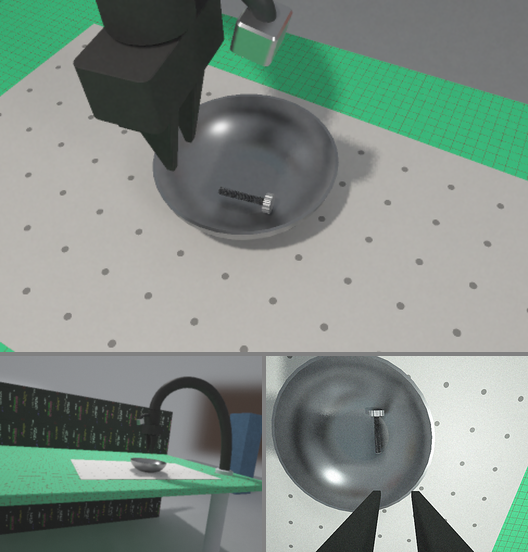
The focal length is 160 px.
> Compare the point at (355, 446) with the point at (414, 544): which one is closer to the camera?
The point at (355, 446).
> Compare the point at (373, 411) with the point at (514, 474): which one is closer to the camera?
The point at (373, 411).
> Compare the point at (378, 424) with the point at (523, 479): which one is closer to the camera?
The point at (378, 424).
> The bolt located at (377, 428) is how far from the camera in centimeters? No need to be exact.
19 cm.
